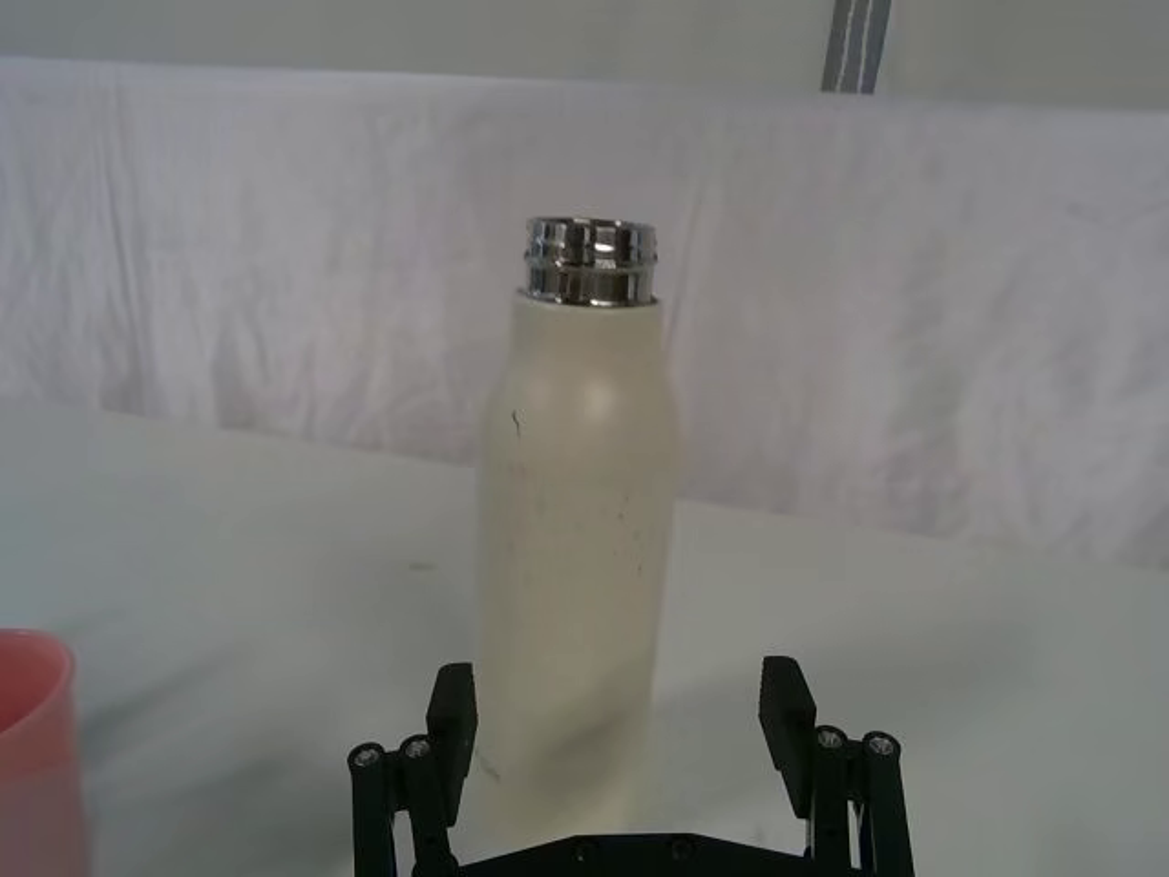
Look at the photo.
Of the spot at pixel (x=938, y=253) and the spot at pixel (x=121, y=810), the spot at pixel (x=938, y=253) is higher.
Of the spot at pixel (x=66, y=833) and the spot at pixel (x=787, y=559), the spot at pixel (x=787, y=559) is lower.
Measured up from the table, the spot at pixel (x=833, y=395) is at 85 mm.
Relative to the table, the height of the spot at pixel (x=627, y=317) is 203 mm.
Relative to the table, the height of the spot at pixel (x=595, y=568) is 131 mm.
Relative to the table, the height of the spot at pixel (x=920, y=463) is 36 mm.
